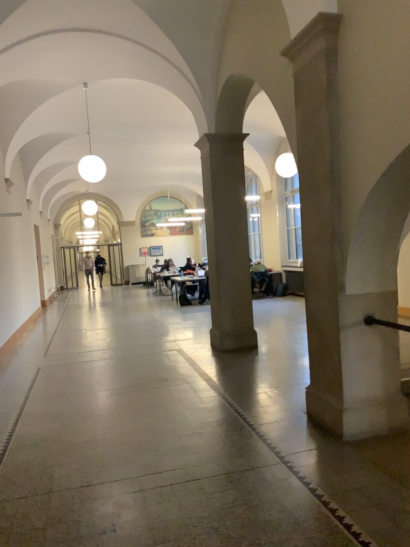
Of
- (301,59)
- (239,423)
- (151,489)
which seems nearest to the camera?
(151,489)

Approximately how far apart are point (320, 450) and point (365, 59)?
2851 mm

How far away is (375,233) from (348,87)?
1.11 metres

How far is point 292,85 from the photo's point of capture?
13.4 feet

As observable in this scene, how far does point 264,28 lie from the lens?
463cm

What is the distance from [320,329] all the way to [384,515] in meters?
1.60

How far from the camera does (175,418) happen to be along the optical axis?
13.9 ft

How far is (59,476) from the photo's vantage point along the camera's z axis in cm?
325

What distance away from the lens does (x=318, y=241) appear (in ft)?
12.7

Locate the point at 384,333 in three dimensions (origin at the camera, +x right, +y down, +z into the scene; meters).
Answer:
(1.47, 0.54, 3.71)

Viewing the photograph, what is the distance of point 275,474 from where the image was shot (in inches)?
122

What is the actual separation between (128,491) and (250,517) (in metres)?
0.84

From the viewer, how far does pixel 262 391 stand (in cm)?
482

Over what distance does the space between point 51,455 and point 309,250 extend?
275 centimetres

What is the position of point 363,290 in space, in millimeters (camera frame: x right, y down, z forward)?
(1275, 185, 3635)

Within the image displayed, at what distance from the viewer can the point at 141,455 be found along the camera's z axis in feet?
11.5

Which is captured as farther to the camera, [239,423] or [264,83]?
[264,83]

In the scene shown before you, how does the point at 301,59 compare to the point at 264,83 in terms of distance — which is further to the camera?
the point at 264,83

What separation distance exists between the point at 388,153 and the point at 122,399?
11.5ft

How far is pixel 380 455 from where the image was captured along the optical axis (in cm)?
330

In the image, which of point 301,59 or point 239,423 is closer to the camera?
point 301,59

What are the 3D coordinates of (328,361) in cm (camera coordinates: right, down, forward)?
(103, 77, 373)

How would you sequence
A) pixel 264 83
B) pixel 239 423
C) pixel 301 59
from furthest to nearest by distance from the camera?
pixel 264 83 → pixel 239 423 → pixel 301 59
